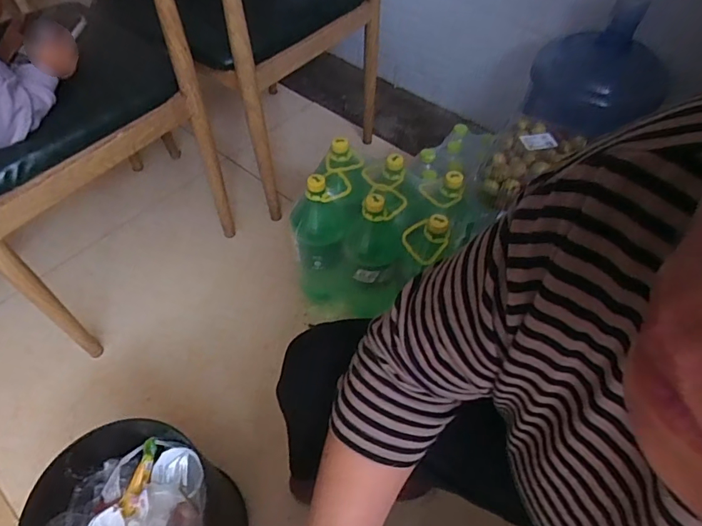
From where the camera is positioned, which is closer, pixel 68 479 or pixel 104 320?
pixel 68 479

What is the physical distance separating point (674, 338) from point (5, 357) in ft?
3.69

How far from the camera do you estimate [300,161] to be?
122.3 centimetres

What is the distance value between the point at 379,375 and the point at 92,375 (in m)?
0.77

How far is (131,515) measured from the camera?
615 mm

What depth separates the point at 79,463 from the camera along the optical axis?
2.056 ft

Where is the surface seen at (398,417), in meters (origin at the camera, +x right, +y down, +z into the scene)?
(0.037, 0.121, 0.362)

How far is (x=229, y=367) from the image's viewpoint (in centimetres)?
91.3

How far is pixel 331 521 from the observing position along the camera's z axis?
34.6 cm

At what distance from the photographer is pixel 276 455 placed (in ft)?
2.76

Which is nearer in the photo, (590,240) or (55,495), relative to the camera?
(590,240)

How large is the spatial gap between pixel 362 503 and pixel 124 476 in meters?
0.49

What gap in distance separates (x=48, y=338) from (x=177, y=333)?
0.866ft

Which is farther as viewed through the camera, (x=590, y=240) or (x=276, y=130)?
(x=276, y=130)

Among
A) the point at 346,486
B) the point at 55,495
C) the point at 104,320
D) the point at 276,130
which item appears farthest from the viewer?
the point at 276,130

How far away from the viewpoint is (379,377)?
1.198ft

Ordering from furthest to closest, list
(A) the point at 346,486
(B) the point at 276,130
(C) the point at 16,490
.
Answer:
(B) the point at 276,130
(C) the point at 16,490
(A) the point at 346,486

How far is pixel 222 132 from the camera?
4.048ft

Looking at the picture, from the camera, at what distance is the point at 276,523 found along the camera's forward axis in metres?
0.77

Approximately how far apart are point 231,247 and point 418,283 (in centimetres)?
83.8

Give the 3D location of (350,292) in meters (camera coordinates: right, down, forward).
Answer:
(-0.002, 0.058, 0.902)

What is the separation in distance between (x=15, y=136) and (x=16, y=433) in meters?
0.54

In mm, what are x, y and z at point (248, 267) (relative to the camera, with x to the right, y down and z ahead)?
(-243, 11, 1098)
